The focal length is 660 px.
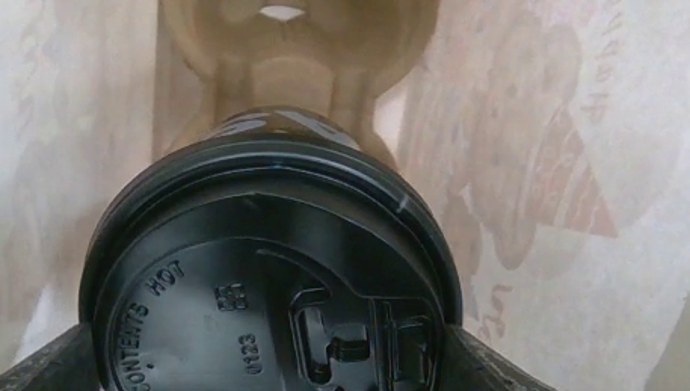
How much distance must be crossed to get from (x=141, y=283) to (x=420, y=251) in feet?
0.189

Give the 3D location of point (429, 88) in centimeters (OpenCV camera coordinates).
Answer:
(2.8, -3.6, 23.2)

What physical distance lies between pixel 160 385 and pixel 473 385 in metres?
0.068

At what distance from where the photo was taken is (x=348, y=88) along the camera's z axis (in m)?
0.229

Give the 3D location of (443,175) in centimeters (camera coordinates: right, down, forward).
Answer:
(3.4, -0.7, 23.5)

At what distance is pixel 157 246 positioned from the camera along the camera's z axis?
0.415 ft

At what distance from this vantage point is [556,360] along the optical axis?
0.702 ft

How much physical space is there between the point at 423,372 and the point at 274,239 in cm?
4.3

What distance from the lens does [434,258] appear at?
139 mm

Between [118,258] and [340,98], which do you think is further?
[340,98]

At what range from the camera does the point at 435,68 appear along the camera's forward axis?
9.04 inches

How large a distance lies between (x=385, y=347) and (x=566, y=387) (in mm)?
101

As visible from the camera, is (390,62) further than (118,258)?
Yes

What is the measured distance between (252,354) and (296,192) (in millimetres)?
38

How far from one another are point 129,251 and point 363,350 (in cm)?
5.3

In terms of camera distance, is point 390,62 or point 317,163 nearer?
point 317,163

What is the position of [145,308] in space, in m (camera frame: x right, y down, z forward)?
(-0.042, 0.024, 0.132)

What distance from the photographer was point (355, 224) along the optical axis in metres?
0.128

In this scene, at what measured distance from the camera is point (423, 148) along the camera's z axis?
23.6 centimetres

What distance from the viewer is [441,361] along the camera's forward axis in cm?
13.7

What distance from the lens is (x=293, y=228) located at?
5.02 inches
